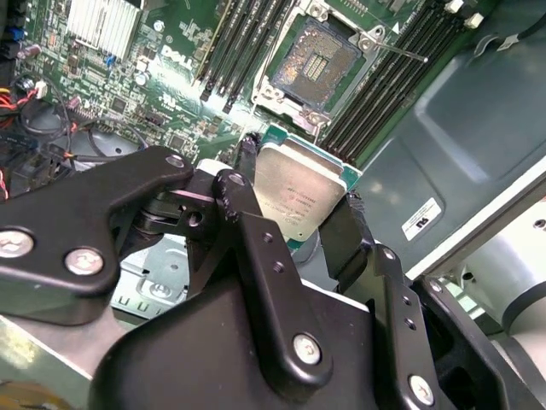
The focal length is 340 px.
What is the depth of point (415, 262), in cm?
19.9
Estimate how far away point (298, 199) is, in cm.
15.0
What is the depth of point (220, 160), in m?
0.327
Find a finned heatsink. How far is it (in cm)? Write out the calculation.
Pixel: (103, 25)
Endpoints: (69, 13), (134, 32)
Size in the image = sqrt((134 - 69)^2 + (32 - 13)^2) = 68 px
Real size ≈ 4.8 cm
Depth = focal length * real size / size in the image = 340 * 4.8 / 68 = 24.0 cm
